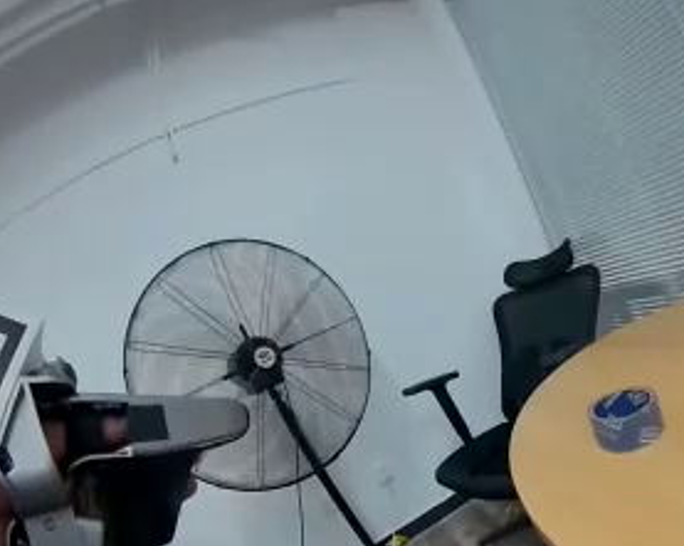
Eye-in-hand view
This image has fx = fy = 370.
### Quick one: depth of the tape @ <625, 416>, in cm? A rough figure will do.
32

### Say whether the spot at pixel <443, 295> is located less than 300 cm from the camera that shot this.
Yes

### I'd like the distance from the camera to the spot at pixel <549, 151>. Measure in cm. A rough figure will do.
135

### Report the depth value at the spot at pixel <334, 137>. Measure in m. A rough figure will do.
1.75

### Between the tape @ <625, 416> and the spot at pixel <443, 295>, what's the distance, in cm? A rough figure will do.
129

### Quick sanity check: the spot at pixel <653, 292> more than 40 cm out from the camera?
Yes

